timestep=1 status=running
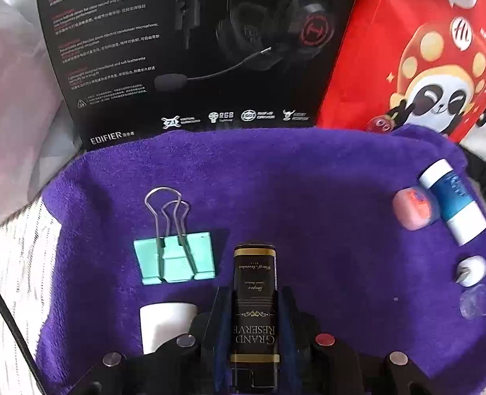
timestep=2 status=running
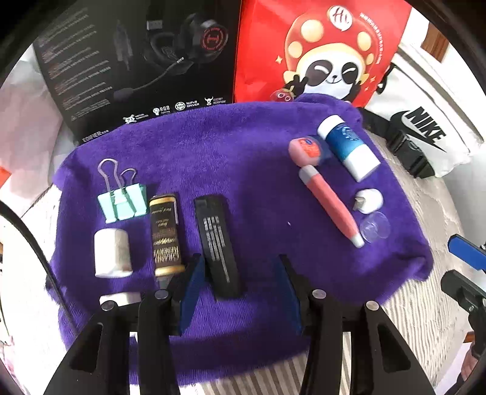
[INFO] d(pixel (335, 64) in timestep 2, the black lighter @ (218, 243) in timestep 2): 9.3 in
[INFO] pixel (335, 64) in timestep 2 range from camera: 5.9 in
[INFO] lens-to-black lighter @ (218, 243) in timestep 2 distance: 5.1 in
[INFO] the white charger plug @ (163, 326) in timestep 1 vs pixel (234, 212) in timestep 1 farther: Pixel (234, 212) in timestep 1
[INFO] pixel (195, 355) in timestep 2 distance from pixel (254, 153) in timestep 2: 7.2 in
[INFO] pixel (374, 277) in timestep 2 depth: 5.3 in
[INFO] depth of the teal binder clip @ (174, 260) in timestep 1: 4.8 in
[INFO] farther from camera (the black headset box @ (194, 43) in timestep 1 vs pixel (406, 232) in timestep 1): Pixel (406, 232) in timestep 1
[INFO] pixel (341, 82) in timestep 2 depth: 6.9 in
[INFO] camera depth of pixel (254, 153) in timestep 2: 7.0 in
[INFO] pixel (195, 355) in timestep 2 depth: 4.0 in
